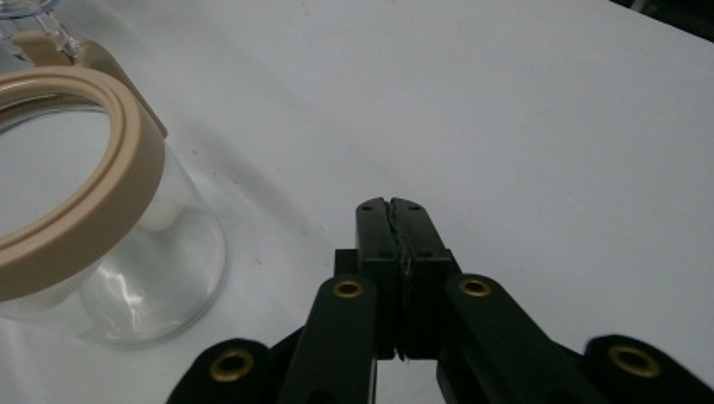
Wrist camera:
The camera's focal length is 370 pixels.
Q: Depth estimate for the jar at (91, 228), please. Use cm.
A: It's 10.4 cm away.
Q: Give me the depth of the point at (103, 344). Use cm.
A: I'd estimate 16.6 cm.
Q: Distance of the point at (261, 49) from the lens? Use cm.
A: 27.4 cm.
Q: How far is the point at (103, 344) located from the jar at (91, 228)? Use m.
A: Close to 0.093 m.
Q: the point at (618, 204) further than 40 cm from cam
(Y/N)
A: N
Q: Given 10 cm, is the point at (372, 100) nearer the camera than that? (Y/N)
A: N
